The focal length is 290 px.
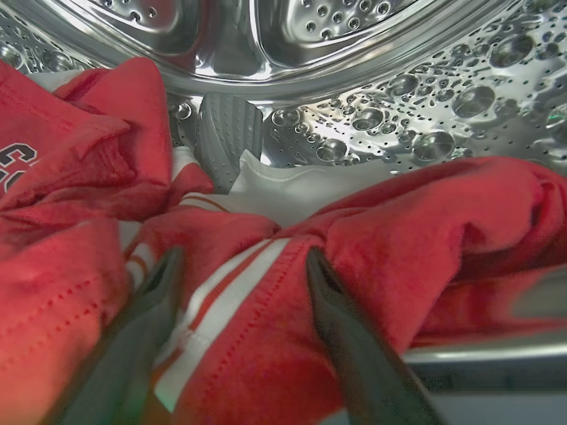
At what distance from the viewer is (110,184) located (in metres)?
0.133

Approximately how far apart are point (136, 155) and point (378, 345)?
0.502 ft

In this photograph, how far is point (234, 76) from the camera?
27.7 centimetres

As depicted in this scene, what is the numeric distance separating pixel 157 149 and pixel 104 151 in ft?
0.112

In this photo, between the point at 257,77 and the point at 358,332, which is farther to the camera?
the point at 257,77

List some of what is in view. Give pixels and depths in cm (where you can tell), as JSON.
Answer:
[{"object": "grey lifter rib", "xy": [229, 139], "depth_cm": 23.1}, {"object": "drum", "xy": [402, 89]}, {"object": "clothes", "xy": [402, 236]}]

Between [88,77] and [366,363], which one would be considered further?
[88,77]

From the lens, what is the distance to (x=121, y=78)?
186mm

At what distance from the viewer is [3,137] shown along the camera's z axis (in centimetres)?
13.2

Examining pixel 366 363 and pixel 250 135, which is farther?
pixel 250 135

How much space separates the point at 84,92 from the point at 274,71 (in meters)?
0.167

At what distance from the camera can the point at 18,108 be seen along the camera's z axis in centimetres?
14.2

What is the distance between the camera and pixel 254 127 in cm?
24.9

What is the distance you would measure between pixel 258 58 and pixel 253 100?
0.038m

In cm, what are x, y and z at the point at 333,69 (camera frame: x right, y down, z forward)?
(4.6, -13.1, 26.7)

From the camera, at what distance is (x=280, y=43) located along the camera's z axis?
0.845 feet

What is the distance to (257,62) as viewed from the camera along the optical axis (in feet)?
0.881

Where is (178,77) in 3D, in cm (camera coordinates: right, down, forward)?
(-9.9, -12.9, 26.3)
